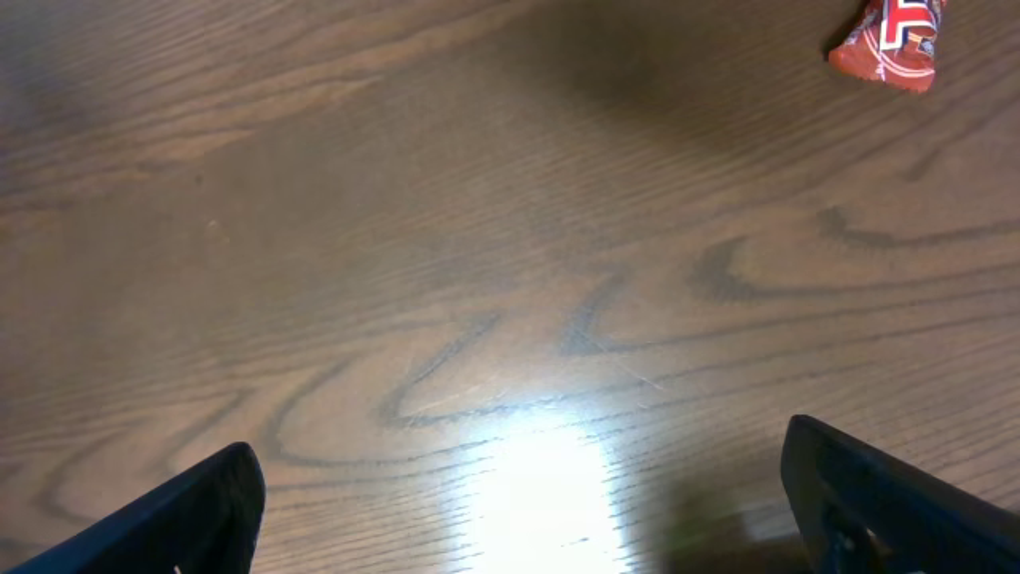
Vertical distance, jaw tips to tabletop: 247 millimetres.
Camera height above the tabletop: 340 millimetres.
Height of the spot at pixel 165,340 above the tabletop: 0 millimetres.
